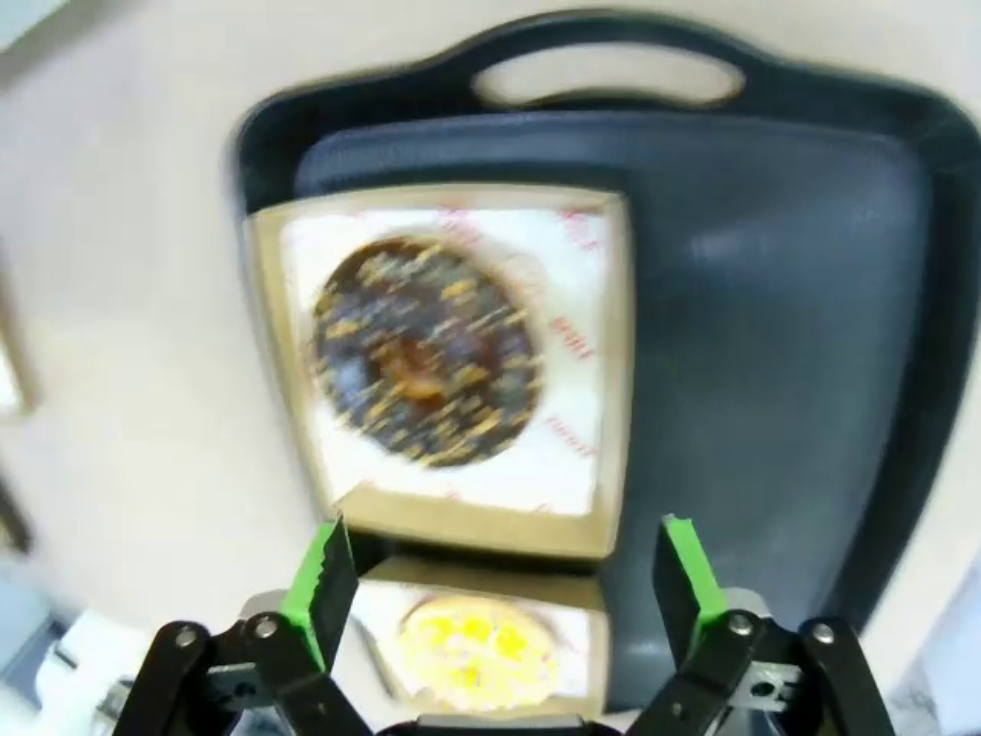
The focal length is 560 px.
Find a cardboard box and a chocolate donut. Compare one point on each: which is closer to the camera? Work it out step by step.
Cardboard box: pixel (440, 517), depth: about 23.9 cm
Chocolate donut: pixel (423, 348), depth: about 19.4 cm
Depths: 19.4 < 23.9
Closer to the camera: chocolate donut
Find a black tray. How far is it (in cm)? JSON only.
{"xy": [805, 210], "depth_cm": 17.3}
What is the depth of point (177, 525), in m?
0.36
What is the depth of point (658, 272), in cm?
19.6
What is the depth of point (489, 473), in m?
0.23
